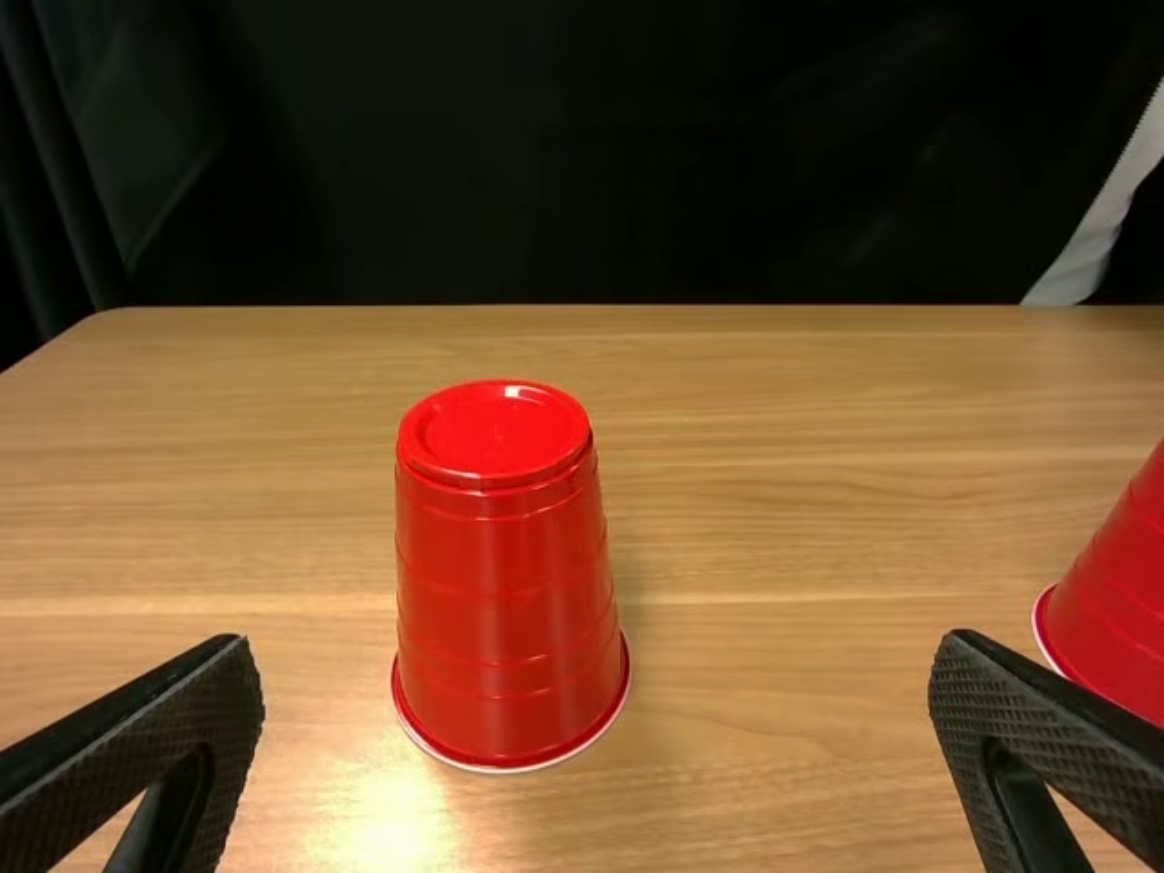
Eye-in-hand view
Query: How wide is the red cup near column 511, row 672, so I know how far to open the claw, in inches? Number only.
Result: 2.7
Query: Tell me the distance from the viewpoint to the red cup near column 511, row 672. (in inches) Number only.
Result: 9.0
